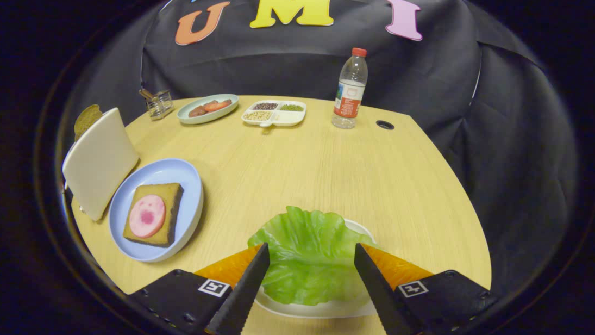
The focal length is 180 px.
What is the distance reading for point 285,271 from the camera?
13.2 centimetres

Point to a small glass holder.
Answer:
[158,103]

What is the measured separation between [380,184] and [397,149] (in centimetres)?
14.9

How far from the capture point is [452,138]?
2.007 ft

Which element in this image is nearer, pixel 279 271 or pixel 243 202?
pixel 279 271

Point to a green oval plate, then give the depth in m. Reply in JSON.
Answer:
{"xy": [207, 108], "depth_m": 0.469}

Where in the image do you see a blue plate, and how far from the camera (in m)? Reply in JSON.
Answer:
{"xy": [189, 188], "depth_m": 0.230}

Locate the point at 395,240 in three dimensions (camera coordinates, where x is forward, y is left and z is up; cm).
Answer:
(18.6, -12.7, -11.1)

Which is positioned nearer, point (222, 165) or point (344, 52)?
point (222, 165)

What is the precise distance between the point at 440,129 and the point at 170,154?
1.05 meters

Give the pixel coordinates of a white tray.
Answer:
(320, 309)

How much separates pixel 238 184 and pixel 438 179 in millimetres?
383

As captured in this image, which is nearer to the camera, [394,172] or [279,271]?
[279,271]

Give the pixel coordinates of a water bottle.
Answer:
(350, 88)

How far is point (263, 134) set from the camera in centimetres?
38.7

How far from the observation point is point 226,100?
51.7 centimetres

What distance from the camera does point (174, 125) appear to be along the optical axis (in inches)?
17.16

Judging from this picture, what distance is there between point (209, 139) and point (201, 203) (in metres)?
0.22

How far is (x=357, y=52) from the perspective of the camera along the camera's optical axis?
0.29 meters

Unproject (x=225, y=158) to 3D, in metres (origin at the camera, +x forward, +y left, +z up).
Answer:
(0.312, 0.137, 0.020)

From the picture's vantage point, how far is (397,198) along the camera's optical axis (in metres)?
0.24

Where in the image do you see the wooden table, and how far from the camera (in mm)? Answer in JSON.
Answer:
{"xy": [314, 161], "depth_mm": 314}

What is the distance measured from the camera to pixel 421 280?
0.181 feet
